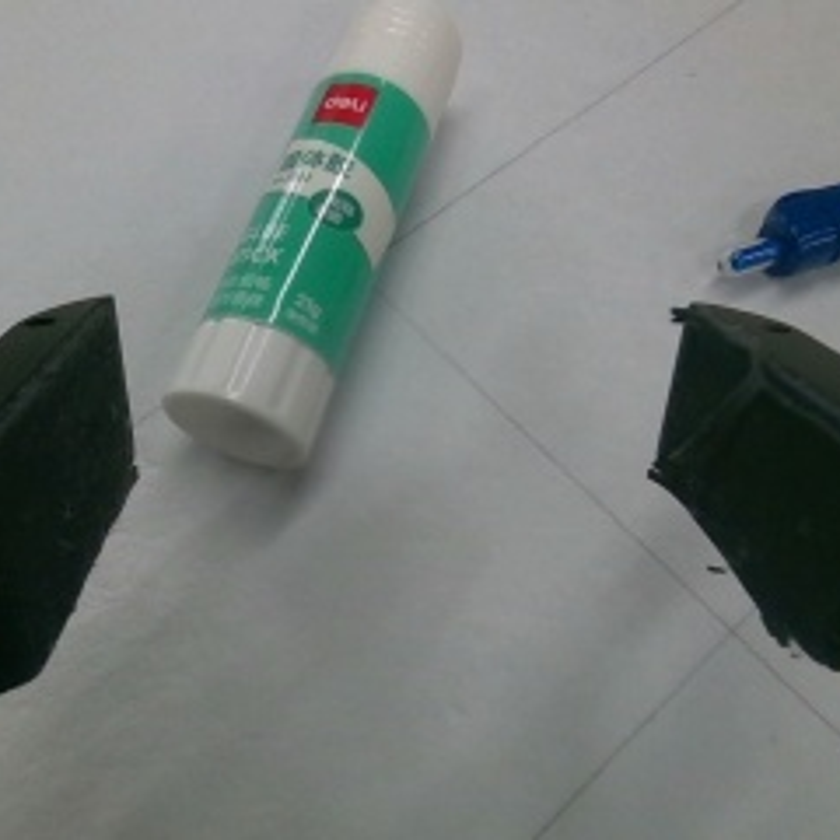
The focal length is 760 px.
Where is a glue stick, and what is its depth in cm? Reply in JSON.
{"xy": [246, 400], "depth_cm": 11.4}
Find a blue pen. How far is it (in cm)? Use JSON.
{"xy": [834, 222], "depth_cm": 14.2}
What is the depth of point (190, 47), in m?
0.181
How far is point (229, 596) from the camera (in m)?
0.124
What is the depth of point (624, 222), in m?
0.155
